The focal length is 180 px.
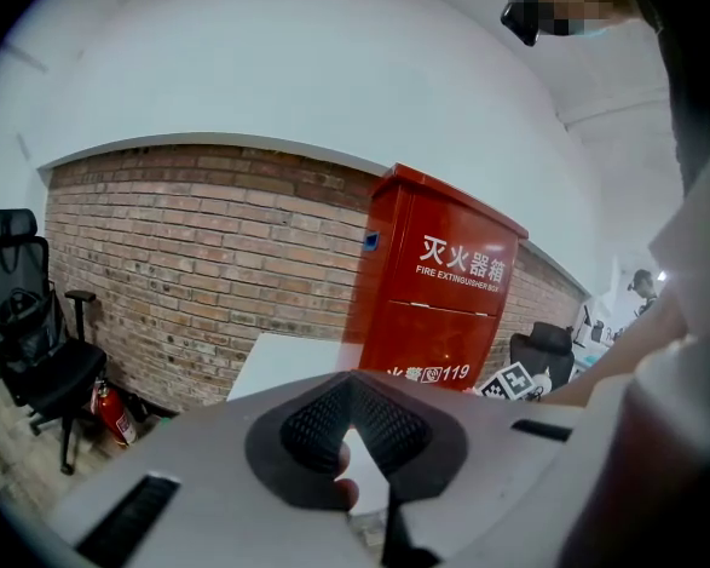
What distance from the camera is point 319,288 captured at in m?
0.709

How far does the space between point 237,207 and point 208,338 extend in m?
0.557

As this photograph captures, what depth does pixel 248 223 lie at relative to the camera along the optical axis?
59.8cm

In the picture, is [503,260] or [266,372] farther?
[266,372]

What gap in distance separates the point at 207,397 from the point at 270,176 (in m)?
1.080

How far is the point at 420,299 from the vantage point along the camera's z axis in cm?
31.3

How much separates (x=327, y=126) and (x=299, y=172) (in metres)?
0.204

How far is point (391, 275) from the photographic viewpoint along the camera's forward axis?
294 millimetres

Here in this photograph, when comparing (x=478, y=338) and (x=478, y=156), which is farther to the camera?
(x=478, y=156)

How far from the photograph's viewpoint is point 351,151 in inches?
19.51

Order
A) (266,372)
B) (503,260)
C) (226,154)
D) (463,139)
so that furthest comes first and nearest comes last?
(463,139) → (226,154) → (266,372) → (503,260)

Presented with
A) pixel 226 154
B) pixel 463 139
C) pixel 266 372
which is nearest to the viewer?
pixel 266 372

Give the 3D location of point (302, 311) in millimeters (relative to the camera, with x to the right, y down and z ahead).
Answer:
(-208, 112, 710)

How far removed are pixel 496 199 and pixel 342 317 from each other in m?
0.862

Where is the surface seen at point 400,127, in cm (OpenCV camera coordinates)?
(16.3, -53.5, 50.4)

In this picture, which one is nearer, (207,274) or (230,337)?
(207,274)

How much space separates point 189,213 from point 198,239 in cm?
11.3

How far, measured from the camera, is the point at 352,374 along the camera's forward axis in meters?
0.103

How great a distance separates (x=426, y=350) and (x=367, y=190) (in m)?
0.610

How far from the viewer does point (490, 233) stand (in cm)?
31.8

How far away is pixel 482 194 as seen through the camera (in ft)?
2.083

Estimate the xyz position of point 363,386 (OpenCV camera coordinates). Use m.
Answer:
(0.005, 0.057, 0.094)

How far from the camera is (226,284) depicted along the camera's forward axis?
0.618 meters
